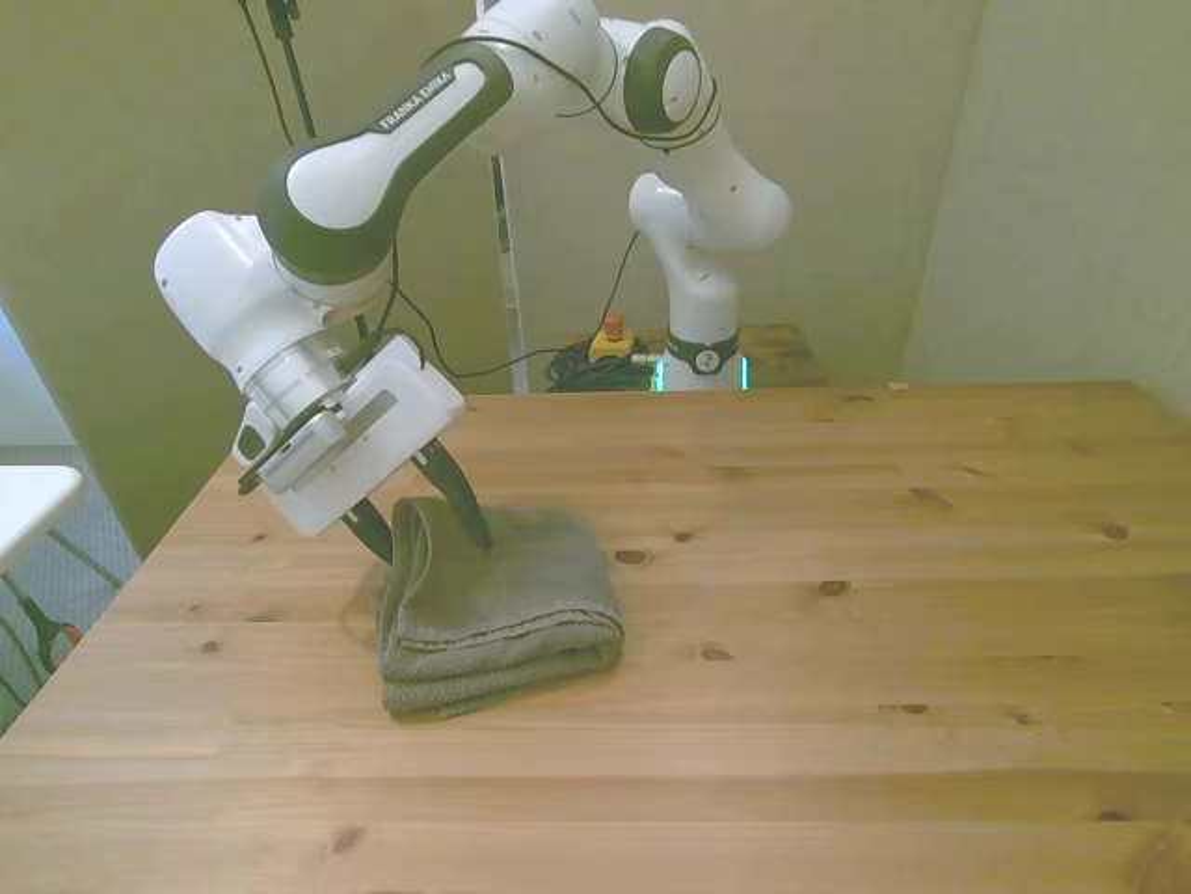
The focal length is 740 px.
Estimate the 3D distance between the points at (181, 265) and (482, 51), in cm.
29.8
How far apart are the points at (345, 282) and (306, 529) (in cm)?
22.4
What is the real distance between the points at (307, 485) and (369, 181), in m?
0.257
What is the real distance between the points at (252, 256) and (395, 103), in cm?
16.5
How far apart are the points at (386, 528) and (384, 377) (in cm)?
15.0
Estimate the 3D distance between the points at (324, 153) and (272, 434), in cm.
22.1
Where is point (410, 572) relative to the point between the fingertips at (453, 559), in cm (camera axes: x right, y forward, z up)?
-3.9, 0.6, -1.2
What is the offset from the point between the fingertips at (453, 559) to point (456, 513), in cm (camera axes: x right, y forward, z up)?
0.9, -3.0, 4.3
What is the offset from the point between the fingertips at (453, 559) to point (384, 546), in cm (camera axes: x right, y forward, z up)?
-6.0, 0.0, 1.1
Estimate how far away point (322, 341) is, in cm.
59.2
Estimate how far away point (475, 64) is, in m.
0.606
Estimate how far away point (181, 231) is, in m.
0.565
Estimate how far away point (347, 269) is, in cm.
53.6
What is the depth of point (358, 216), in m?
0.522
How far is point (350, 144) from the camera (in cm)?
53.6
